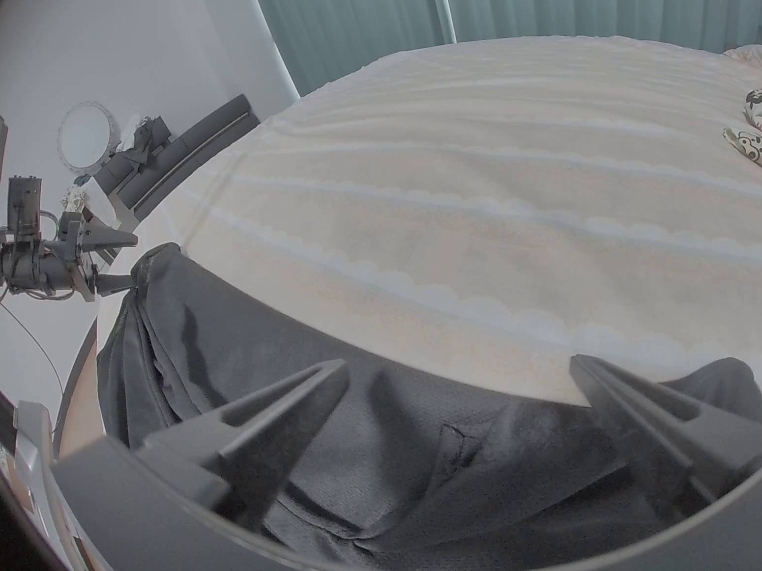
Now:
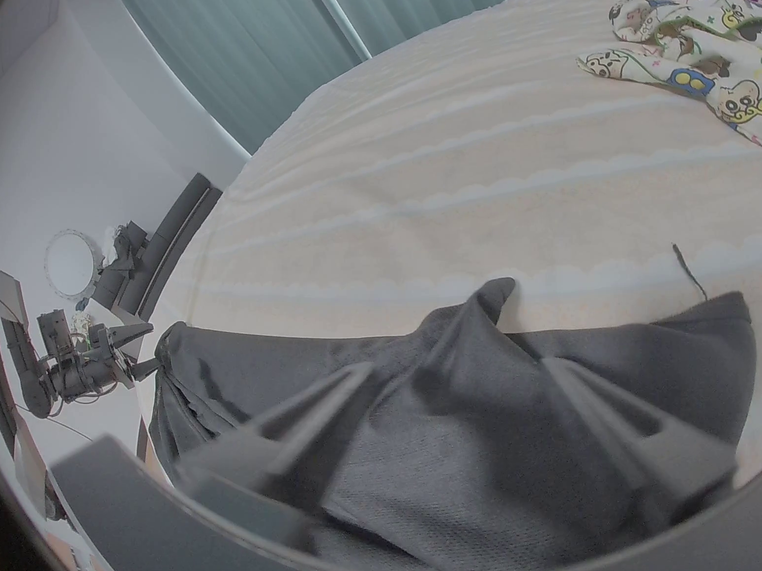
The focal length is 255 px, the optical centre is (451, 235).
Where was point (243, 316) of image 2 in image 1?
[265, 275]
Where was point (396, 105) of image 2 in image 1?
[515, 94]
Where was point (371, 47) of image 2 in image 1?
[460, 32]
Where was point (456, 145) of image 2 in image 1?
[618, 167]
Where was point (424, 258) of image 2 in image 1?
[606, 298]
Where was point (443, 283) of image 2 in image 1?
[638, 341]
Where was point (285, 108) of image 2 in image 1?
[351, 63]
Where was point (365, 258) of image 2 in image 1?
[504, 268]
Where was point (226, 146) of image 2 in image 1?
[279, 78]
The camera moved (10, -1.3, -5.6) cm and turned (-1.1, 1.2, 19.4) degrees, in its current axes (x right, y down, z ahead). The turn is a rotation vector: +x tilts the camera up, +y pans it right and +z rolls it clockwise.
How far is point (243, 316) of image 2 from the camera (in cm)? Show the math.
Match in image 1: (265, 275)
Lens distortion: too large to triangulate
Depth ≈ 23.2 cm
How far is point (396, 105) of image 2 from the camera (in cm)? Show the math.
Match in image 1: (515, 94)
Lens distortion: too large to triangulate
Depth ≈ 38.4 cm
